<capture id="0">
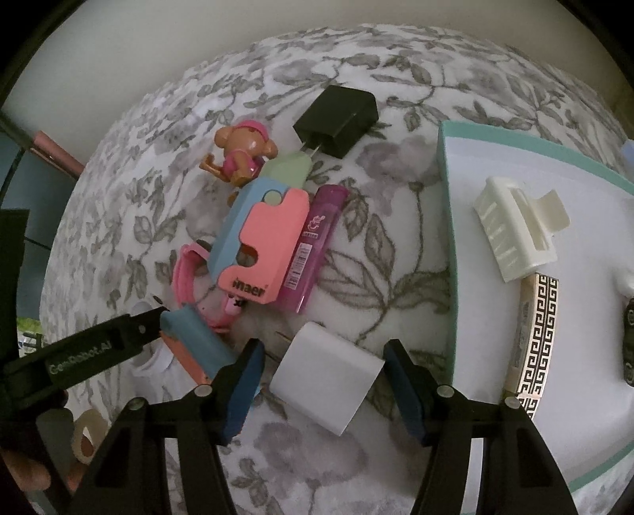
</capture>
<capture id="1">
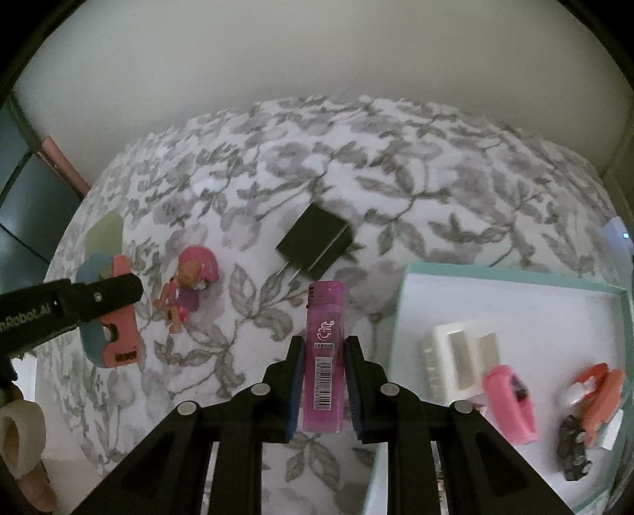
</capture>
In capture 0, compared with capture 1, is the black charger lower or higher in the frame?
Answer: higher
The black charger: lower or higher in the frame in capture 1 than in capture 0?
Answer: lower
